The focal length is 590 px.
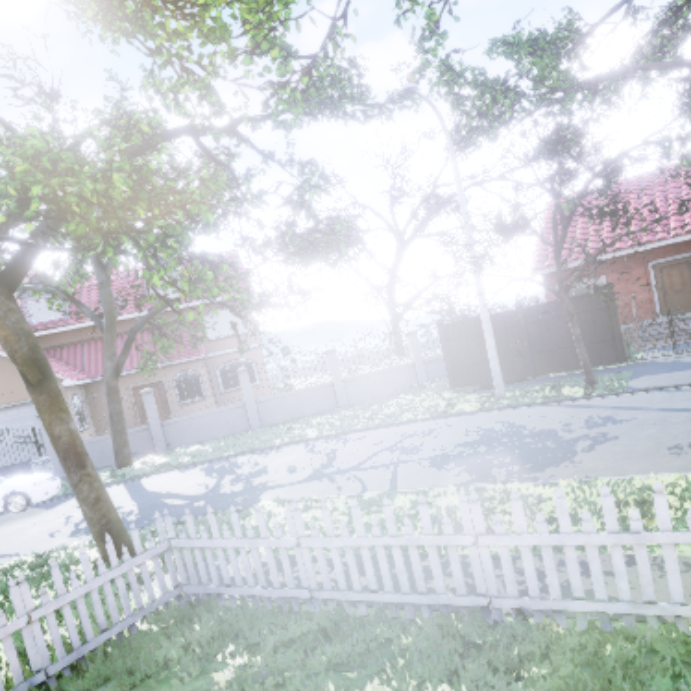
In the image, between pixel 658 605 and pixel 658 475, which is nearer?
pixel 658 605

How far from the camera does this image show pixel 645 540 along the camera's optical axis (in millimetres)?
4268

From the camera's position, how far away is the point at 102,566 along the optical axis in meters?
6.46

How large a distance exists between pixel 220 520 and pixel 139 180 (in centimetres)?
607

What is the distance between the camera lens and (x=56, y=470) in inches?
884

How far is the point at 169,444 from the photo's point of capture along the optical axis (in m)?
23.3

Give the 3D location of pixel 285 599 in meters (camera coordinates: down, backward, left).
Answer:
(2.95, -6.65, 0.67)

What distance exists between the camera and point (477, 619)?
16.7ft

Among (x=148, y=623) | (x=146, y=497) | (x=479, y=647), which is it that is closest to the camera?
(x=479, y=647)

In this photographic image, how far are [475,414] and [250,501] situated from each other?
7.19 m

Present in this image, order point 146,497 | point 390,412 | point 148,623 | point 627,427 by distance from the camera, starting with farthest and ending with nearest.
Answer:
point 390,412, point 146,497, point 627,427, point 148,623

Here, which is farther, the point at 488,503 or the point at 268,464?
the point at 268,464

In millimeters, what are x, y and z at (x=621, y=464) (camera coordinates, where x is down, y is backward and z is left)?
(1936, -9028, -4427)

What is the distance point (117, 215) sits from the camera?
265 inches

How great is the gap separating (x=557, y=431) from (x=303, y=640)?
8418 millimetres

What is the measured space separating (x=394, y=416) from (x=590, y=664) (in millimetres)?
14173

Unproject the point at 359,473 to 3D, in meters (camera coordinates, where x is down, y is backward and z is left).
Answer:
(2.82, -12.51, -0.33)

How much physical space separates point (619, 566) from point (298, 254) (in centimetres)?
1869

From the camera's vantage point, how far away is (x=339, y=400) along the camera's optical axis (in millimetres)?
24739

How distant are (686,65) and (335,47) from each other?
11.9 metres

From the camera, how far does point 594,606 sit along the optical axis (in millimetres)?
4534

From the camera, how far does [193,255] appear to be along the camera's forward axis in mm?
7490
